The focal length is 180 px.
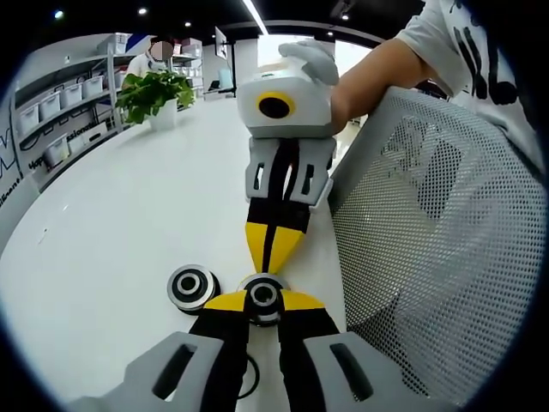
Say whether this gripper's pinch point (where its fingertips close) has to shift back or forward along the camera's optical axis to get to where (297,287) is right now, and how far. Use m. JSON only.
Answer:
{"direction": "forward", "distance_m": 0.032}

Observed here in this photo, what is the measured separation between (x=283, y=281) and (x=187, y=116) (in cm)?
99.2

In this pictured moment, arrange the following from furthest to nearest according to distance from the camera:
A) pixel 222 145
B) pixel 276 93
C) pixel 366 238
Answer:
pixel 222 145, pixel 366 238, pixel 276 93

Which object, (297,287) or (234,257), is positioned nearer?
(297,287)

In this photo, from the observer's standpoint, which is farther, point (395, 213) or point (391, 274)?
point (395, 213)

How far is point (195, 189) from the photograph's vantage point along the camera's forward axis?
264mm

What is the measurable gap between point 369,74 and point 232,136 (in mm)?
379

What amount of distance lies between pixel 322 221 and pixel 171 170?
296 millimetres

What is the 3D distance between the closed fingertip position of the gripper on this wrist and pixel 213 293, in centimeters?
5.1

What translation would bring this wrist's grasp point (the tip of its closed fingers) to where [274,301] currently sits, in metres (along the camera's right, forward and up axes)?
(-0.002, 0.003, -0.008)

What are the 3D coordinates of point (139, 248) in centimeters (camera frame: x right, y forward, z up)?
(-15.8, 17.2, -4.7)

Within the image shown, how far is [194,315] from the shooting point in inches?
4.83

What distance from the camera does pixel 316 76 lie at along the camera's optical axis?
4.23 inches

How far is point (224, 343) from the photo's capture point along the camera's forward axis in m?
0.056

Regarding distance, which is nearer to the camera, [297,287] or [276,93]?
[276,93]

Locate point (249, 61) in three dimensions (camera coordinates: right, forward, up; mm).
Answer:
(-611, 3777, 4068)

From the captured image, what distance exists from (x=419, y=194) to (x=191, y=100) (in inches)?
31.81

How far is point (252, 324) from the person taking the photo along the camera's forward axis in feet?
0.397

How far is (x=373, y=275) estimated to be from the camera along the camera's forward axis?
5.95 inches

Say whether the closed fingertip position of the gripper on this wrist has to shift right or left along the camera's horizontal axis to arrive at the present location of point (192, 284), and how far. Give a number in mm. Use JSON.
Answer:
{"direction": "left", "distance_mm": 67}

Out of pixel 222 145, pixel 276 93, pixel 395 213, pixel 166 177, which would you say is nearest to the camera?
pixel 276 93

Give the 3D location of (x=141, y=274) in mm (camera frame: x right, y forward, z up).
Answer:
(-137, 147, -69)

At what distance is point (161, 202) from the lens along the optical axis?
238 millimetres

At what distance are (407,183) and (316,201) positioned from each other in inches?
4.34

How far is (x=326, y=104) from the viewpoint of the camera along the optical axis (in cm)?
11.5

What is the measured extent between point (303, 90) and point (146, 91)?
2.428 ft

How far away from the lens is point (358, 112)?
20.5 centimetres
